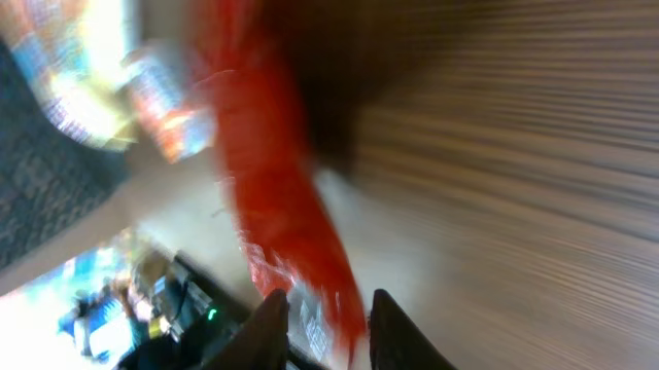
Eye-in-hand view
- Which side of the fingers is the red snack packet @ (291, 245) on, and how far over, in cm?
- Left 1.6 cm
- if the hand moves 2 cm straight ahead, does it still fall short of the red snack packet
(A) Yes
(B) No
- A
